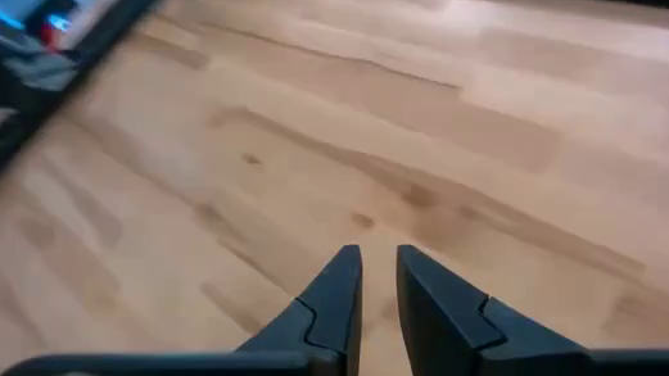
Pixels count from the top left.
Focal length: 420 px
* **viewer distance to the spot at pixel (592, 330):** 25.0 centimetres
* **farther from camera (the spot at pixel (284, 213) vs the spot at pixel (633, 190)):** the spot at pixel (284, 213)
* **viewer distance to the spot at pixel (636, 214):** 27.1 centimetres
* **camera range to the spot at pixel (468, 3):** 41.8 centimetres
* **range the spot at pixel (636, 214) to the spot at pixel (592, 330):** 8.5 centimetres
